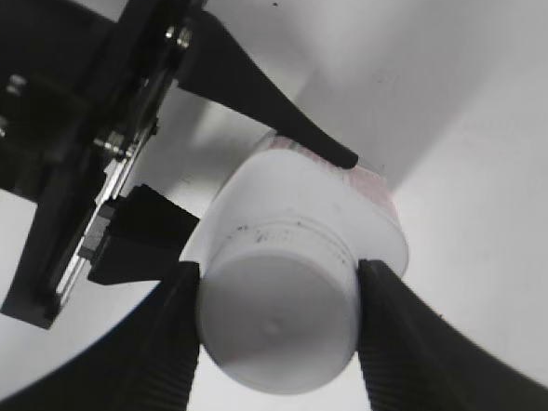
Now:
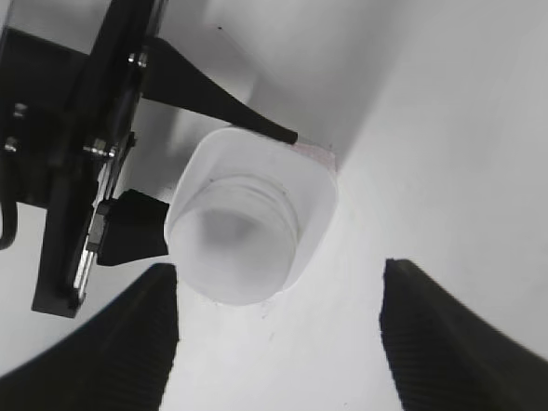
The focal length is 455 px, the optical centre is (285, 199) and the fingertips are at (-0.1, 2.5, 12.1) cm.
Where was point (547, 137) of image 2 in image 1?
out of view
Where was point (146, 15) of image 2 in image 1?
out of view
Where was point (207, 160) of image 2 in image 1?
[250, 188]
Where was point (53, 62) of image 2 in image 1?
[68, 23]
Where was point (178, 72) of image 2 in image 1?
[225, 63]
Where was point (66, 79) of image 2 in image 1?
[81, 48]
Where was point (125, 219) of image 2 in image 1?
[133, 232]
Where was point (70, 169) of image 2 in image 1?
[73, 163]
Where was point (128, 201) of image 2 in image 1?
[139, 204]
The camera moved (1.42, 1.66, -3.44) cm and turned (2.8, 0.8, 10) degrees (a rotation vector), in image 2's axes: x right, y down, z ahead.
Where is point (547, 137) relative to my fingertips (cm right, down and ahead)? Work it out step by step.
Match in image 1: out of view, so can't triangulate
Estimated depth ~ 23.4 cm
Right of the camera ~ 13.3 cm
Down from the camera ~ -3.2 cm
Offset = (right, down, depth) - fingertips = (13.3, -3.2, 23.4) - (-0.1, 2.5, 12.1) = (13.4, -5.7, 11.3) cm
Is that point where the fingertips would close? no
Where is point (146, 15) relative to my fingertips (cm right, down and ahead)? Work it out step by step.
Match in image 1: out of view, so can't triangulate
Estimated depth ~ 16.8 cm
Right of the camera = (x - centre x) * depth / focal length = (146 - 285) * 16.8 / 455 = -5.1 cm
Down from the camera = (y - centre y) * depth / focal length = (15 - 199) * 16.8 / 455 = -6.8 cm
Offset = (right, down, depth) - fingertips = (-5.1, -6.8, 16.8) - (-0.1, 2.5, 12.1) = (-5.0, -9.3, 4.7) cm
Is that point where the fingertips would close? no
